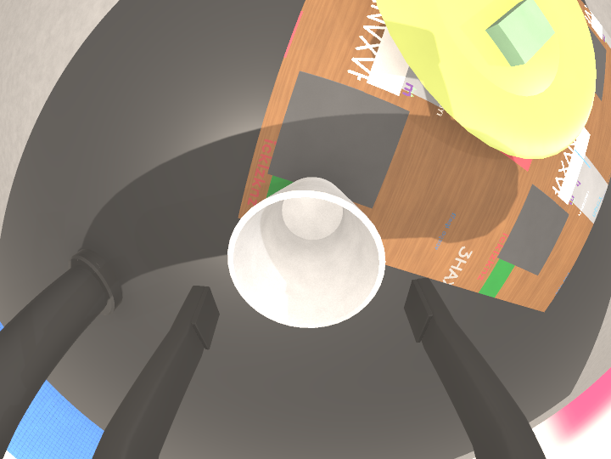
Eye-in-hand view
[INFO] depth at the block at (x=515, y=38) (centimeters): 11
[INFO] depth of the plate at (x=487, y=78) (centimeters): 14
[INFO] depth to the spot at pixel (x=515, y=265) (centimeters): 21
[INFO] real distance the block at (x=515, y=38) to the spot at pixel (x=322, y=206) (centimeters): 22
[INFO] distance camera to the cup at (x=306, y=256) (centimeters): 19
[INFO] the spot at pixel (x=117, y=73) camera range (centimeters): 16
